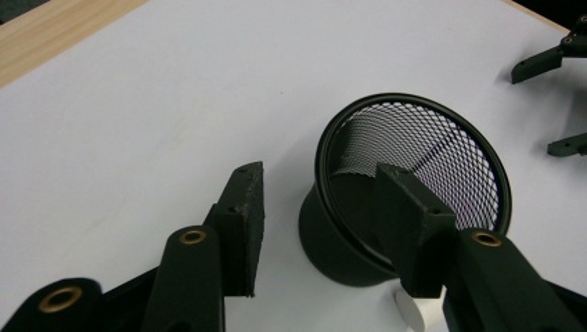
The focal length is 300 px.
**Question:** How far away from the viewer does pixel (454, 118) sit? Round it.
**Answer:** 15 cm

**Question:** am i right that pixel (32, 51) is further from camera than pixel (349, 271)
**Answer:** yes

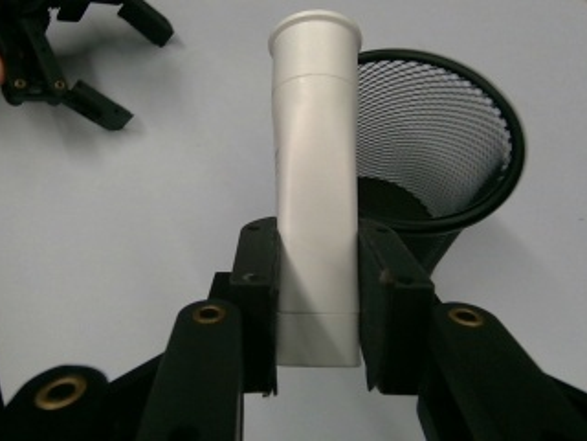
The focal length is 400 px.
**Question:** How far away from the viewer does pixel (465, 324) sit? Round it.
**Answer:** 7 cm

**Question:** am i right that pixel (259, 45) is further from camera than pixel (527, 127)
**Answer:** yes

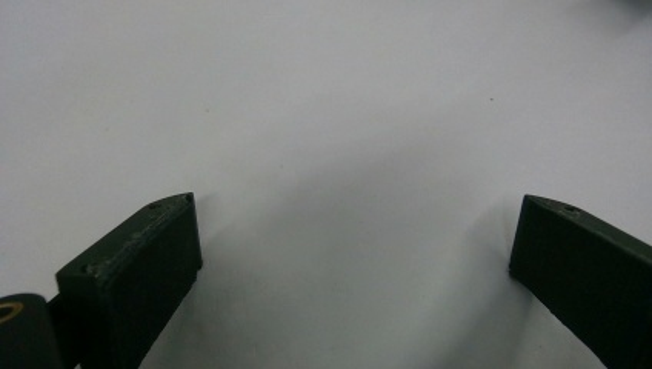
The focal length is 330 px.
**Question:** How far away from the viewer does pixel (574, 137) sit? Round it.
**Answer:** 12 cm

**Question:** am i right that pixel (265, 140) is further from camera than pixel (472, 309)
**Answer:** yes

